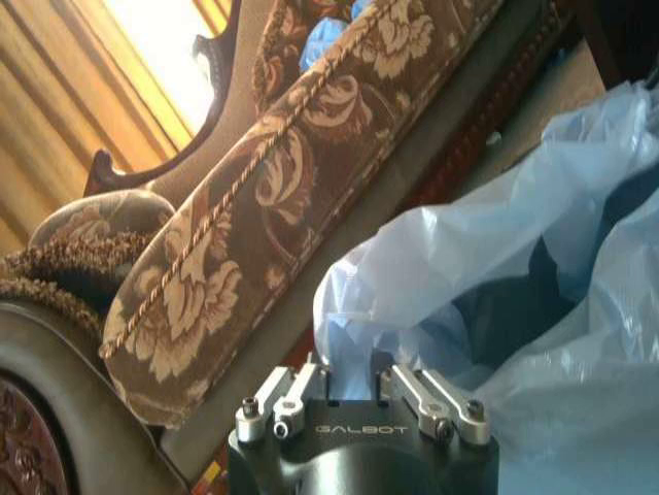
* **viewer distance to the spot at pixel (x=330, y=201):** 658mm
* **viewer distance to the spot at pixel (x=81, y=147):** 1789mm
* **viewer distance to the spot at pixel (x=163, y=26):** 1887mm
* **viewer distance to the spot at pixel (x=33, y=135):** 1747mm
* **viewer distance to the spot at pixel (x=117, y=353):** 538mm
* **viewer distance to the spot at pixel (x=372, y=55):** 718mm
